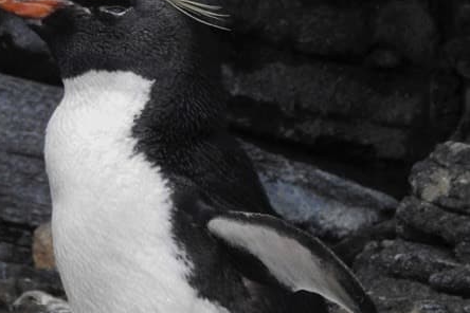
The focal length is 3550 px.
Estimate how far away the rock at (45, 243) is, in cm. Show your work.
Edges: (42, 223), (48, 271)
Real size ≈ 13.9 cm
Apparent size = √((48 - 42)² + (271 - 223)²) = 48 px
Distance from the camera = focal length × real size / apparent size = 3550 × 13.9 / 48 = 1028.0 cm
